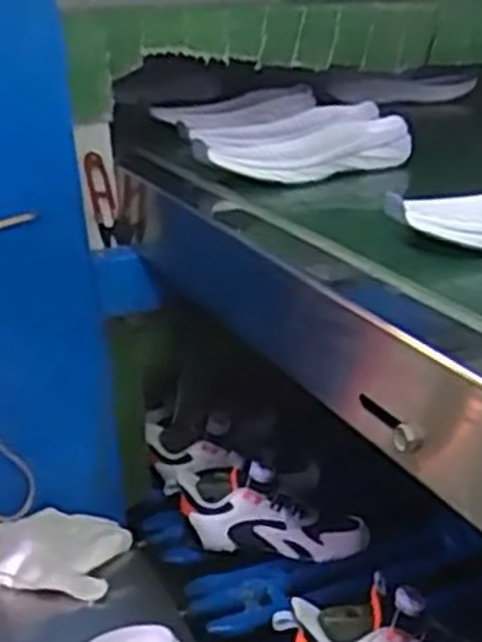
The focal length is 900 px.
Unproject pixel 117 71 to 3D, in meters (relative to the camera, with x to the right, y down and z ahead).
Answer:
(-0.112, -0.229, 0.889)

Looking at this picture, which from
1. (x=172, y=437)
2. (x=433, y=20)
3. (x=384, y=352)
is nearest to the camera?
(x=384, y=352)

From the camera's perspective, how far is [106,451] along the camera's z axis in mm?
983

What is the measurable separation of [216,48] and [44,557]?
53.1cm

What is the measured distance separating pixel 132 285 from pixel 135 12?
248 millimetres

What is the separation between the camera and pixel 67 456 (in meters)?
0.99

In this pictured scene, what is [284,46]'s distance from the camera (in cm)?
102.7

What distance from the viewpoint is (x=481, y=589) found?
87.1cm

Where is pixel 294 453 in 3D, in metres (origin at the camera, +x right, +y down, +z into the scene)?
(0.068, 0.169, 1.139)

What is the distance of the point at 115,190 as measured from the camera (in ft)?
2.99

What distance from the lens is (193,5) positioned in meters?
0.90

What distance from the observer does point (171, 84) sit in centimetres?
117.9

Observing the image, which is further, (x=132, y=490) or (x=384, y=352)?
(x=132, y=490)

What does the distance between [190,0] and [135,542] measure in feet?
1.81

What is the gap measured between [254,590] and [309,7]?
0.60m

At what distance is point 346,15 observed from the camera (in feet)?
3.04

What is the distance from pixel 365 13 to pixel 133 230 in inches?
12.41

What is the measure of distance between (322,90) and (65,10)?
1.331ft

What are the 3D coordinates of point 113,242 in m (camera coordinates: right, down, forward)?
(-0.126, -0.076, 0.933)

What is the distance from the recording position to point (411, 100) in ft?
4.14

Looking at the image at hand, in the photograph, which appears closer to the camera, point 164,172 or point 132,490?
point 164,172

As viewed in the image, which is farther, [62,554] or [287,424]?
[287,424]

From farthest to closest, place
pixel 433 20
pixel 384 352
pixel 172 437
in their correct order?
pixel 172 437 > pixel 433 20 > pixel 384 352
